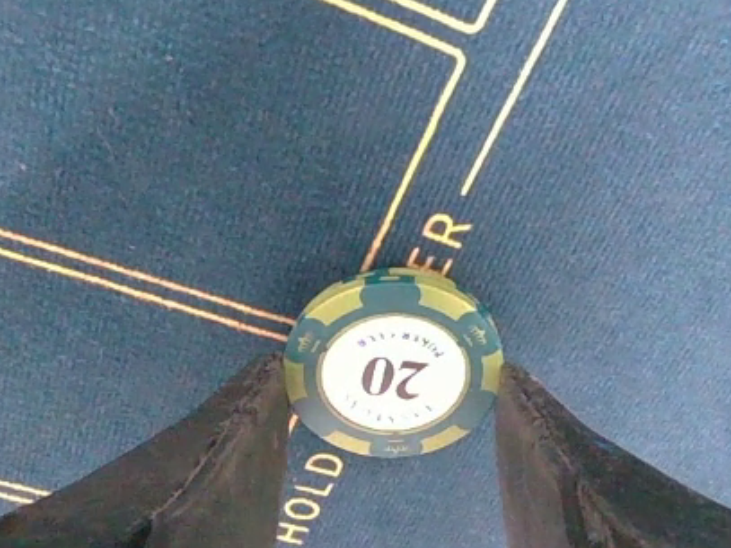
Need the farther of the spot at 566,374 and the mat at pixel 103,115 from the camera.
the spot at 566,374

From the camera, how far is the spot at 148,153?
13.2 cm

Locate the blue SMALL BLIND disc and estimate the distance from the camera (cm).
I can't answer that: there isn't a blue SMALL BLIND disc in the photo.

